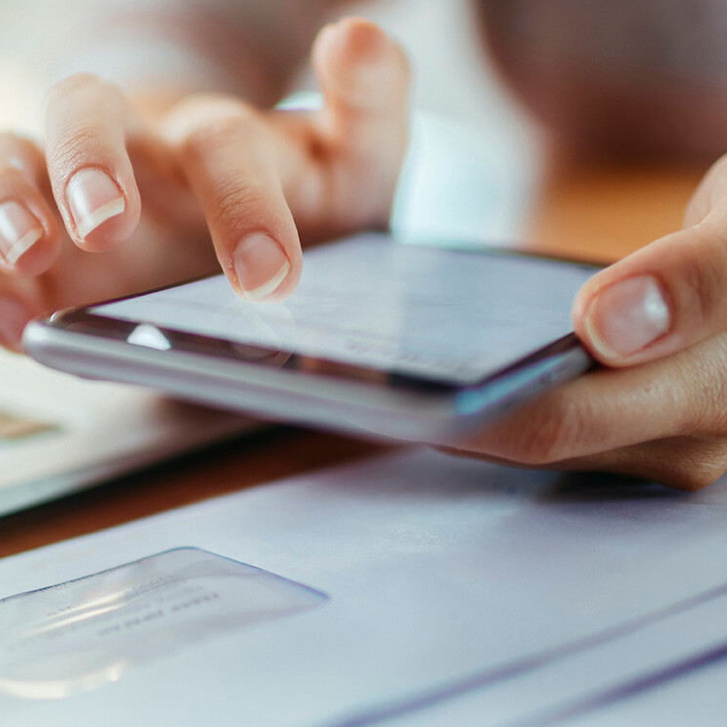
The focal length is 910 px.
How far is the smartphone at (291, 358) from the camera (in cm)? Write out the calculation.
Opposite edges: (55, 311), (569, 380)
Actual span across the line of sight ≈ 11.8 cm
Span in pixels = √((569 - 55)² + (380 - 311)²) = 519 px
Distance from the camera = focal length · actual span / span in pixels = 910 · 11.8 / 519 = 20.7 cm
